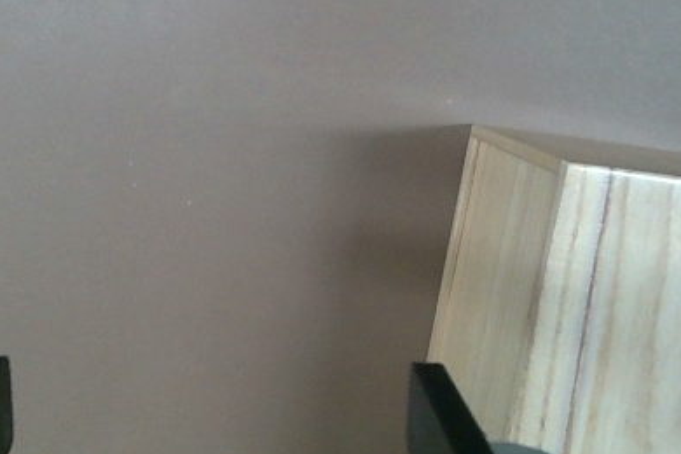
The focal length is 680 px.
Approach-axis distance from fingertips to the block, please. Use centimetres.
25.5 cm
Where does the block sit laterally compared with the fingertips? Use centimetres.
24.3 cm to the right
